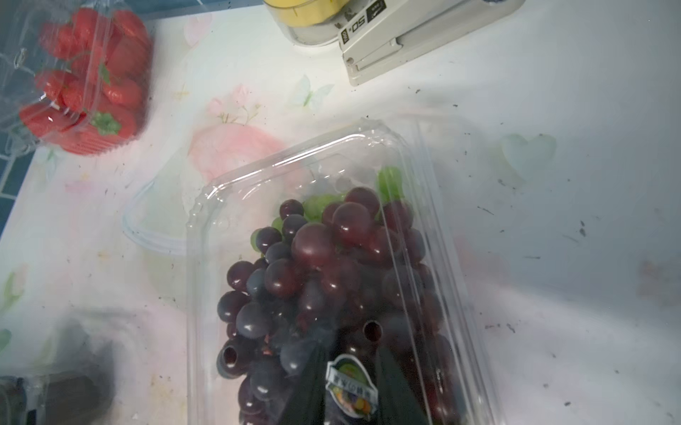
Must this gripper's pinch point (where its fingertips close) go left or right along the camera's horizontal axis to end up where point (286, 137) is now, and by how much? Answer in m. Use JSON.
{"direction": "left", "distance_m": 0.059}

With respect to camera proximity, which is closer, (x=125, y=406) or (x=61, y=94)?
(x=125, y=406)

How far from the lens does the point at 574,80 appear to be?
0.566 ft

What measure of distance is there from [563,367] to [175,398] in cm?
31.6

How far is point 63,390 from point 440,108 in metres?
0.425

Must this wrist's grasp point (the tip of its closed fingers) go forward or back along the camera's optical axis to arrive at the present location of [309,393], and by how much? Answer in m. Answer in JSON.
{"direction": "back", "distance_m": 0.029}

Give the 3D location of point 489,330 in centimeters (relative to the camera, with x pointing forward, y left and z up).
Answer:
(16.0, -9.7, -6.9)

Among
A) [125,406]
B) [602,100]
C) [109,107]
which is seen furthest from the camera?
[109,107]

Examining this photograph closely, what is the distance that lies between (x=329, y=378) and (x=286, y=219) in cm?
10.9

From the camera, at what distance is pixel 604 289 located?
0.477 feet

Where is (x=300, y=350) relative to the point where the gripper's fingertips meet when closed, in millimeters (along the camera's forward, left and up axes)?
(18, 21, -7)

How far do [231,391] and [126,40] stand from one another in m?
0.420

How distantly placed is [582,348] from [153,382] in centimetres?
35.9

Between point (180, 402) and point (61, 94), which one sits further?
point (61, 94)

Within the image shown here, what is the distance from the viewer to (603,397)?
0.447 ft

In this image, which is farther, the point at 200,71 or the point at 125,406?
the point at 200,71

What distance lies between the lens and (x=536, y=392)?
0.479 ft

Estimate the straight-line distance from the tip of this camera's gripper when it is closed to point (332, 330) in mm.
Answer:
18

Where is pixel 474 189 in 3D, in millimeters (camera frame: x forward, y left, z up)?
(180, -98, 22)

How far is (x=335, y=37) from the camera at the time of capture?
0.802 feet

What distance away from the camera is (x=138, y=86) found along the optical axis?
32.4 cm

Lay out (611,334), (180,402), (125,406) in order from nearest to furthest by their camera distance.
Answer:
1. (611,334)
2. (180,402)
3. (125,406)

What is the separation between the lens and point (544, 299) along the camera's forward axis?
0.154 meters

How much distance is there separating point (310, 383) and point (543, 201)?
0.603 feet

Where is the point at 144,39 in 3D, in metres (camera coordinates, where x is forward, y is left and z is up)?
(0.340, 0.284, 0.240)

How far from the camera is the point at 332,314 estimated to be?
0.116 meters

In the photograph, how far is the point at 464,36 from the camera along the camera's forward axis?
0.674 feet
